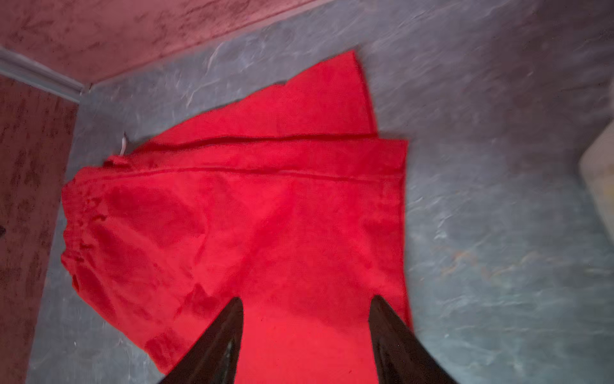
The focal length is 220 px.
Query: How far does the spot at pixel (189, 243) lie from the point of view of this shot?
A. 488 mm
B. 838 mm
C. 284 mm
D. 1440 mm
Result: C. 284 mm
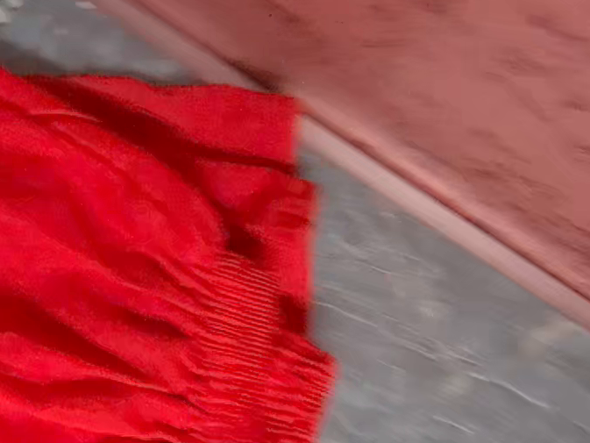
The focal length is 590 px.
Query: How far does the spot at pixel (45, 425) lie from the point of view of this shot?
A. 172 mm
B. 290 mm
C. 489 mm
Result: B. 290 mm
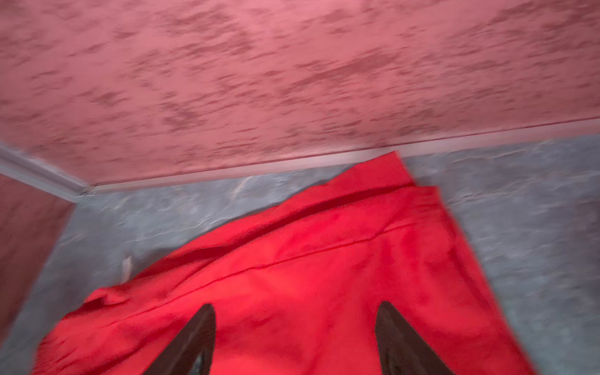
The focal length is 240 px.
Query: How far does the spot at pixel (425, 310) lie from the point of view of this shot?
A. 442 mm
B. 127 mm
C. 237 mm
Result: C. 237 mm
